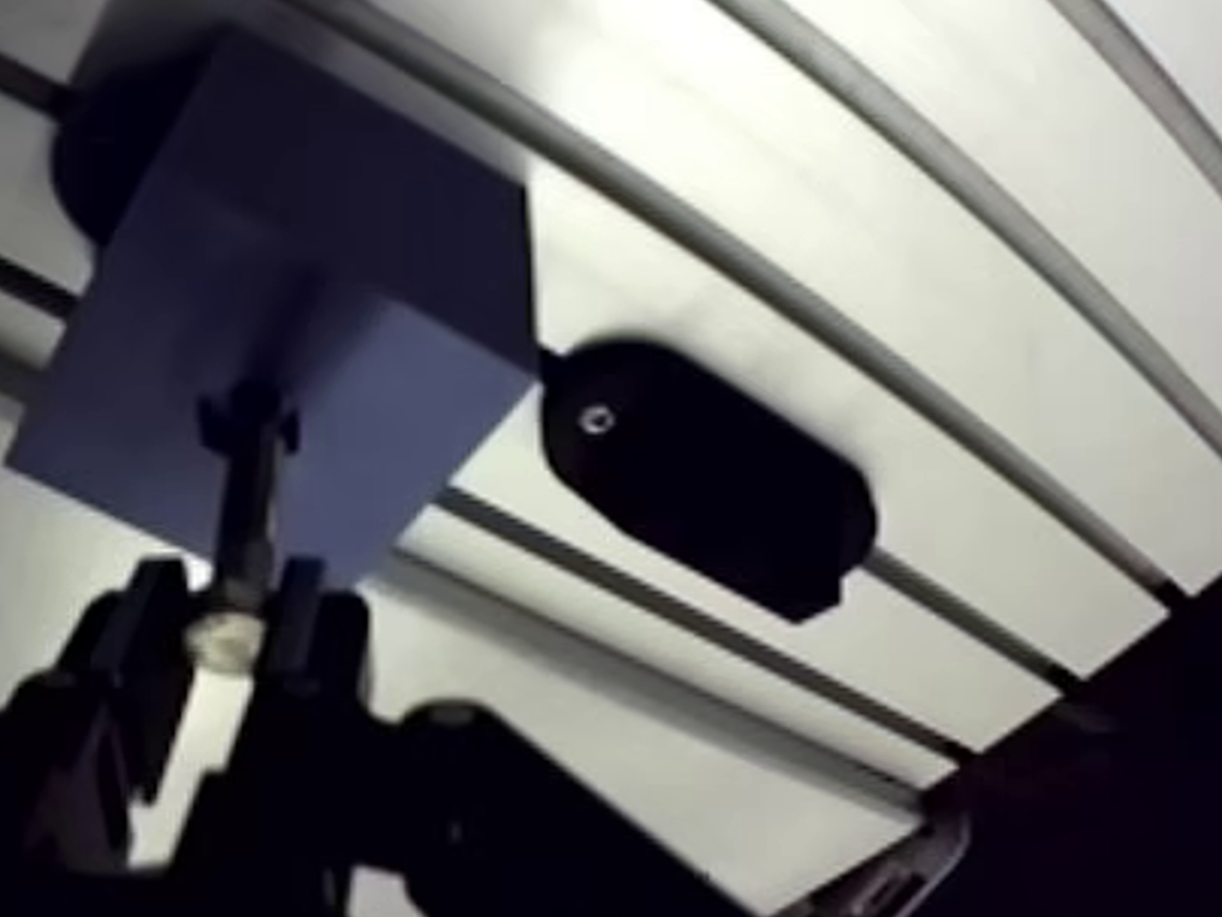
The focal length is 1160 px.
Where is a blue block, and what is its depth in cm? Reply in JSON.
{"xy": [315, 236], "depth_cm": 18.7}
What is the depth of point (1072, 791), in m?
2.075
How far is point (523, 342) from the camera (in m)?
0.202
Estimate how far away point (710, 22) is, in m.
0.220
